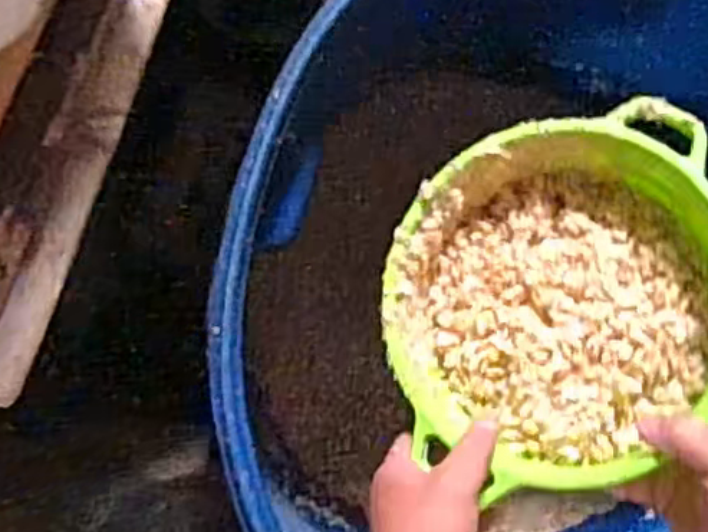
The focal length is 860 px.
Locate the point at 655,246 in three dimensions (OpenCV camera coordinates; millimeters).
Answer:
(188, -12, 507)

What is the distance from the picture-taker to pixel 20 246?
1.571 ft

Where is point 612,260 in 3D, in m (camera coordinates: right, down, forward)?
(0.160, -0.003, 0.507)

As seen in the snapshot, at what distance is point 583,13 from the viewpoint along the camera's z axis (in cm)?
76.6

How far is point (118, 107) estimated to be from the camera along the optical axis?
19.17 inches

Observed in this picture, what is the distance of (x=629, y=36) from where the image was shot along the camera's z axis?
746 mm

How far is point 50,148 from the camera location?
0.474 m

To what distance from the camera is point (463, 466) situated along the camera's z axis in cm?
46.1

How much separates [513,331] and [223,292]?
170 mm

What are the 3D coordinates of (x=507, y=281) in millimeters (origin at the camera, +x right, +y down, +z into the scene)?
(100, 9, 539)

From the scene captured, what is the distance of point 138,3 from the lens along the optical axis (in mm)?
488

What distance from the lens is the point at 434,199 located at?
0.523m

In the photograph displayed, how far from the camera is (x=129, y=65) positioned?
488mm
